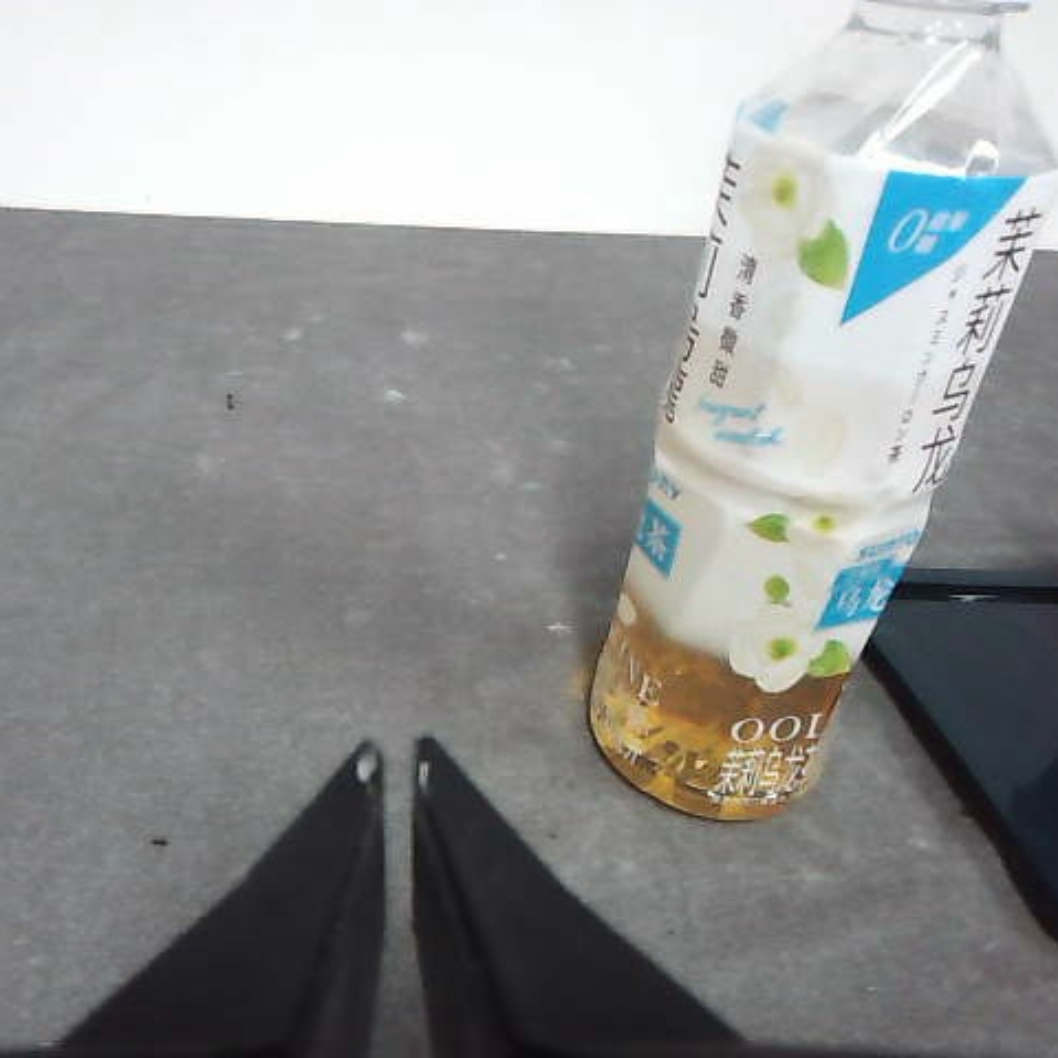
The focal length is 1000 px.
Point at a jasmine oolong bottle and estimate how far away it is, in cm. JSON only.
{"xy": [884, 188], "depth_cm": 17.0}
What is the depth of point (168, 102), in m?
0.648
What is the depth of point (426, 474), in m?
0.415
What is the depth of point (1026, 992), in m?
0.235
